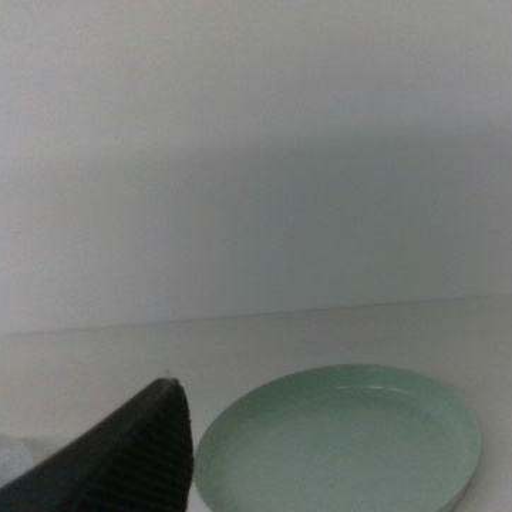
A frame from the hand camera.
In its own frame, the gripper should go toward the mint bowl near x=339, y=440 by 0.7 inches to the left and 8.2 inches down.
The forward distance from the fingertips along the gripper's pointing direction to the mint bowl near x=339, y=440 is 11.1 inches.
